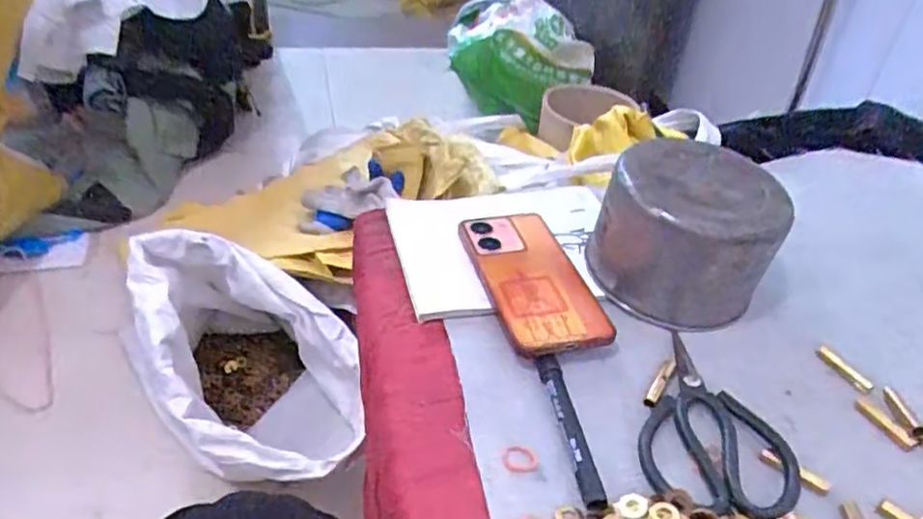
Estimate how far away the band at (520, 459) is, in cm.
43.2
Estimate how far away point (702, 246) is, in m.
0.479
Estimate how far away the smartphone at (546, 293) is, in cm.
53.8
